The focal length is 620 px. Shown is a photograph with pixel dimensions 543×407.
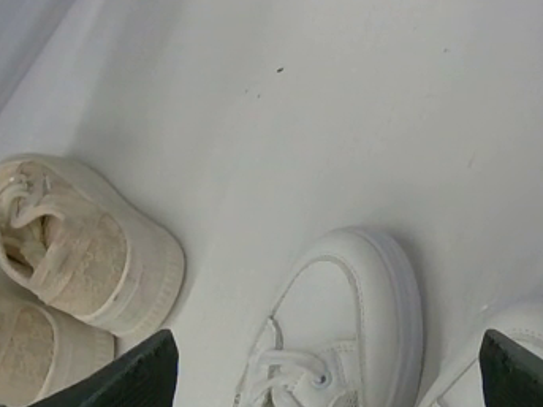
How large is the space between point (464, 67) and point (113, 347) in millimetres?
305

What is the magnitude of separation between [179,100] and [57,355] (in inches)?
8.33

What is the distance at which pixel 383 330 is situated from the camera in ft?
0.92

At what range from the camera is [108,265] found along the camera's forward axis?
0.40 metres

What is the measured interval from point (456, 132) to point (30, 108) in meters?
0.47

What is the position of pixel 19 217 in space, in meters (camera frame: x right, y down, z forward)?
(-0.172, 0.011, 0.446)

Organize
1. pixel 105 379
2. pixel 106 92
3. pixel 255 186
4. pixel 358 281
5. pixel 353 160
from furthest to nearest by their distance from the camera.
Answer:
pixel 106 92 > pixel 255 186 > pixel 353 160 > pixel 358 281 > pixel 105 379

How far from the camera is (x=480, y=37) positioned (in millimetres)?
345

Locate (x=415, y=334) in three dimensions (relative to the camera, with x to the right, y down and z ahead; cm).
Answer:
(7.0, 6.4, 29.3)

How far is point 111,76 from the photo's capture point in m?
0.58

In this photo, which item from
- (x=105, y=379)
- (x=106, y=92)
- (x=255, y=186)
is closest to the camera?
(x=105, y=379)

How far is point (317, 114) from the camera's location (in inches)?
15.91

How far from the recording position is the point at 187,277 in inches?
16.94

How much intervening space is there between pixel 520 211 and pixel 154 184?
287 millimetres

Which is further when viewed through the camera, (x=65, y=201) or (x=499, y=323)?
(x=65, y=201)

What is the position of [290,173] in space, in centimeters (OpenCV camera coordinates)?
(1.3, -1.9, 40.1)

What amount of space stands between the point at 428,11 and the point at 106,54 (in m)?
0.33

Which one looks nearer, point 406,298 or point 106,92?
point 406,298

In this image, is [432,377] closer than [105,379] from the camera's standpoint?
No

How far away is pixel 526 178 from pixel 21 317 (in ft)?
1.10

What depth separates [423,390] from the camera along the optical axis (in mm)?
293

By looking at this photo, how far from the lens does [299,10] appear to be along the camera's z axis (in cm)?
44.8

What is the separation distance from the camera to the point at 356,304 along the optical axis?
28.4 centimetres
